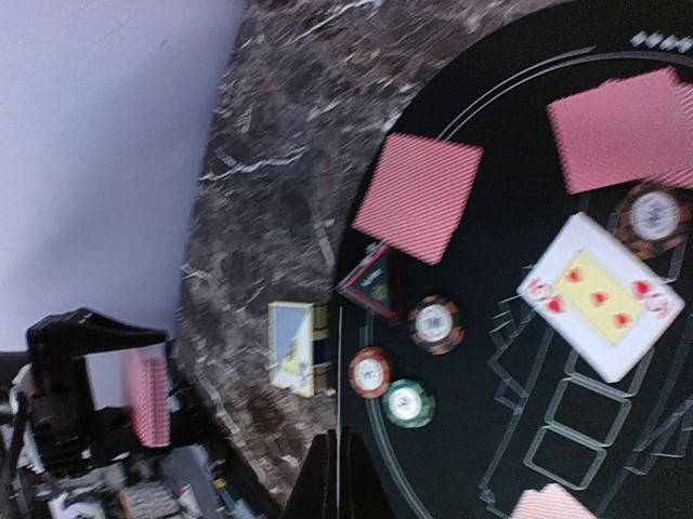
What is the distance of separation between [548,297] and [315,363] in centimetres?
21.8

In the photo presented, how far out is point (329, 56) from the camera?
0.37 m

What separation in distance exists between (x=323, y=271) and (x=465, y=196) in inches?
6.41

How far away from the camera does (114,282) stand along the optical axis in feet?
1.94

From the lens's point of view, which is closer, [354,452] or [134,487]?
[354,452]

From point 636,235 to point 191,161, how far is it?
0.65 metres

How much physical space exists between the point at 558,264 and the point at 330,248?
8.23 inches

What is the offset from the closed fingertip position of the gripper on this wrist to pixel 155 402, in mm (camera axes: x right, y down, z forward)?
(-115, 39, 111)

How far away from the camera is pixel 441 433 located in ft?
0.84

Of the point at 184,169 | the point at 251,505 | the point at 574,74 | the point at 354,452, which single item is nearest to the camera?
the point at 354,452

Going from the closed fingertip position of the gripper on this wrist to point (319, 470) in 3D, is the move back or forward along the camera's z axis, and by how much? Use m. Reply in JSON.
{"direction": "back", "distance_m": 0.021}

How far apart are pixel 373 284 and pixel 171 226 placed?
1.563 ft

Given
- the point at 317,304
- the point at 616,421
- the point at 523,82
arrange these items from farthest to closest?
the point at 317,304, the point at 523,82, the point at 616,421

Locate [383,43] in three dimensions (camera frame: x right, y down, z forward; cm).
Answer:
(4.5, -20.7, 31.2)

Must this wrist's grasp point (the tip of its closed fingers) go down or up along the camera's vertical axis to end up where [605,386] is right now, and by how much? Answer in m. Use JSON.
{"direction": "down", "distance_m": 0.024}

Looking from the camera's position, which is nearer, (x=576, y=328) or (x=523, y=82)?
(x=576, y=328)

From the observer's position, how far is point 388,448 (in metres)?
0.29

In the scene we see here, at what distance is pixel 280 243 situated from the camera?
414 millimetres

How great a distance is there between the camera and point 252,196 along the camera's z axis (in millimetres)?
464

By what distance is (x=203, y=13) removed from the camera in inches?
20.98

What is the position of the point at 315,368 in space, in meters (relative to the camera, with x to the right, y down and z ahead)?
(-0.020, 0.103, 0.343)

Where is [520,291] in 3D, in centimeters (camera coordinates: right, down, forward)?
(12.0, 2.0, 22.1)

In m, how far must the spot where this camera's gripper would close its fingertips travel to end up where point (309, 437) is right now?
0.31

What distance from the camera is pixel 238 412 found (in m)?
0.48

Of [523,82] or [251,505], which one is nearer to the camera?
[523,82]

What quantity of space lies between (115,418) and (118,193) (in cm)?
44.0

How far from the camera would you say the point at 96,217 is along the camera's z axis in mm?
538
